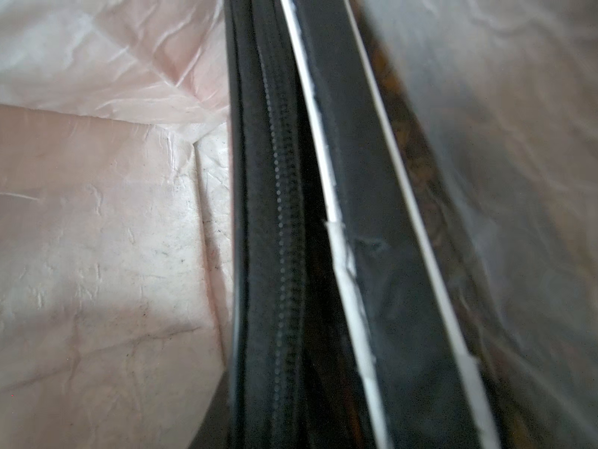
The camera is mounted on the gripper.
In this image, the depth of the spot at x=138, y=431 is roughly 15 cm.
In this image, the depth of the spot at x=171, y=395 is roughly 16 cm.
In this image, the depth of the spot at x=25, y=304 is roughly 13 cm.
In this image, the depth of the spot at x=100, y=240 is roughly 17 cm.
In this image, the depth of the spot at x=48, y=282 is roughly 14 cm.
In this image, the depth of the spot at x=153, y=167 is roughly 20 cm.
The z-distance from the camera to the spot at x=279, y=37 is 7 cm.
